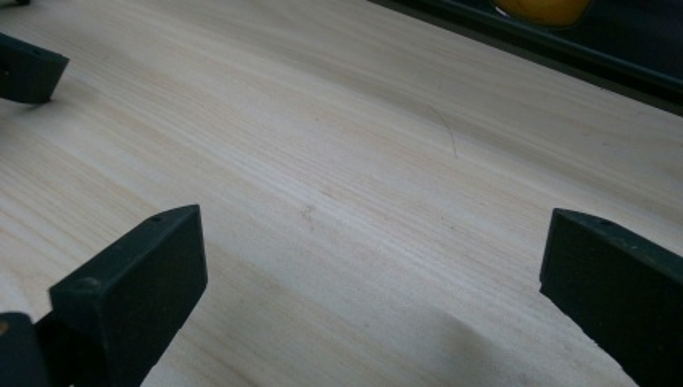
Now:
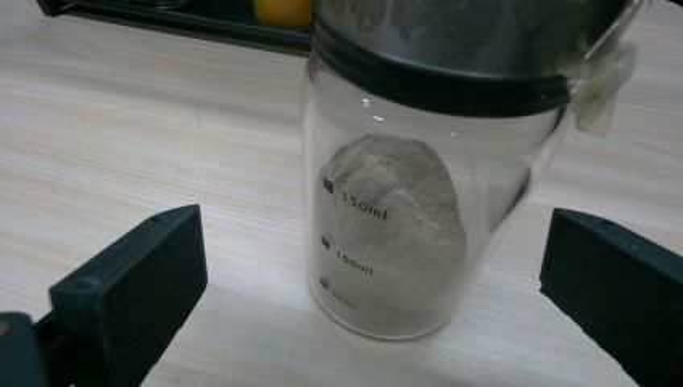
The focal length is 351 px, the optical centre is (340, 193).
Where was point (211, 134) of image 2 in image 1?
[476, 174]
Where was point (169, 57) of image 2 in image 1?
[390, 40]
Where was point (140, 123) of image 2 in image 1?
[384, 137]
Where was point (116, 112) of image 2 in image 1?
[351, 114]
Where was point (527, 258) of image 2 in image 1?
out of view
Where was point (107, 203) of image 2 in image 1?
[378, 262]
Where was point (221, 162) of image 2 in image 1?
[500, 222]
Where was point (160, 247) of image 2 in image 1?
on the gripper
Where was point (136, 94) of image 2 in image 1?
[366, 90]
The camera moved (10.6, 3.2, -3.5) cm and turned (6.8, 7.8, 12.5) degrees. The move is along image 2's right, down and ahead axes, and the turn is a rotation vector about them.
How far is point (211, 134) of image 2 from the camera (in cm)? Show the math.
Match in image 1: (476, 174)
Lens distortion: small
Corrected for the turn = (476, 174) rotated by (-6.8, -7.8, -12.5) degrees = (421, 193)
Parallax in x = 421 − 211 = 210 px
Pixels from centre = 421 − 340 = 81 px
Depth = (focal length × move right − pixels from centre × move ahead) ÷ parallax = (351 × 10.6 − 81 × (-3.5)) ÷ 210 = (3720.6 − (-283.5)) ÷ 210 = 4004.1 ÷ 210 = 19.1 cm
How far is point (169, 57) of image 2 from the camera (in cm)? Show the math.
Match in image 1: (390, 40)
Lens distortion: small
Corrected for the turn = (390, 40) rotated by (-6.8, -7.8, -12.5) degrees = (313, 86)
Parallax in x = 313 − 169 = 144 px
Pixels from centre = 313 − 340 = -27 px
Depth = (focal length × move right − pixels from centre × move ahead) ÷ parallax = (351 × 10.6 − (-27) × (-3.5)) ÷ 144 = (3720.6 − 94.5) ÷ 144 = 3626.1 ÷ 144 = 25.2 cm
